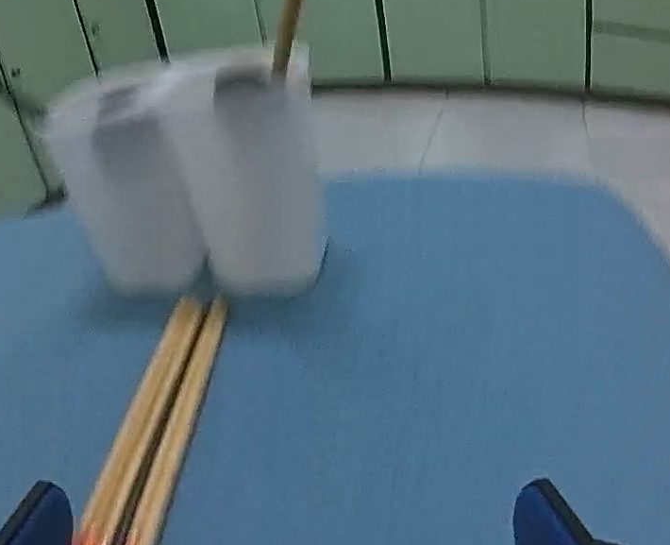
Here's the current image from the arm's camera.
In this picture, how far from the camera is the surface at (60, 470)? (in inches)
approx. 9.3 inches

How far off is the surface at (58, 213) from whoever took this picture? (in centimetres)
approx. 46.2 centimetres

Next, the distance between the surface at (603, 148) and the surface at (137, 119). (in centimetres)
approx. 161.0 centimetres

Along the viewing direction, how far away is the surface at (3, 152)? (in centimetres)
approx. 148.3 centimetres

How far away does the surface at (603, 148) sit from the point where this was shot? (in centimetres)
approx. 157.4 centimetres

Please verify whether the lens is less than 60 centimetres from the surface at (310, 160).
yes

